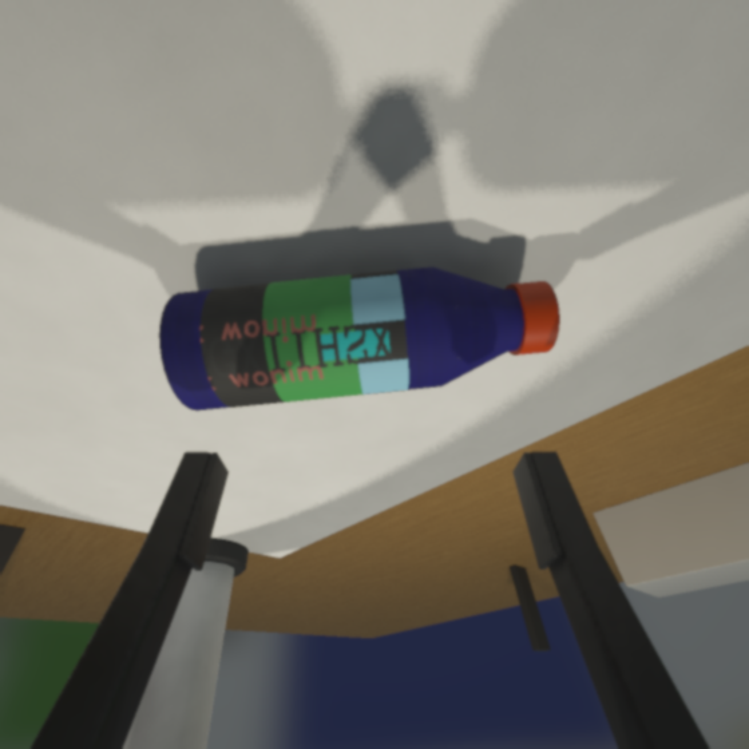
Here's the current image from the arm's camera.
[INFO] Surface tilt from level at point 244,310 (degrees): 74
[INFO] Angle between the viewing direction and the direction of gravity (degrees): 49
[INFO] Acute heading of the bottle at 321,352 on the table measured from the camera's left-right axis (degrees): 4
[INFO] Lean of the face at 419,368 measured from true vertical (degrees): 83
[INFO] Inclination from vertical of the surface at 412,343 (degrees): 58
